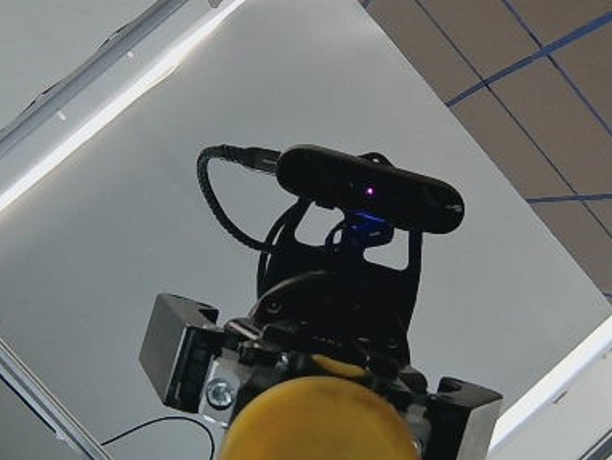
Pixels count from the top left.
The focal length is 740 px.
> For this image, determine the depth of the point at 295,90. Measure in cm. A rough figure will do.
Around 239 cm.
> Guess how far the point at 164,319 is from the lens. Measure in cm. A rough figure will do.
Around 26 cm.
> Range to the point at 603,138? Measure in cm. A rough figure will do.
Around 97 cm.
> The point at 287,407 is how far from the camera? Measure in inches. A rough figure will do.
Around 5 in.
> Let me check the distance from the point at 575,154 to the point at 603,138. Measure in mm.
Around 109 mm.
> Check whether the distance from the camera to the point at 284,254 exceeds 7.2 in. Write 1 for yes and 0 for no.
1
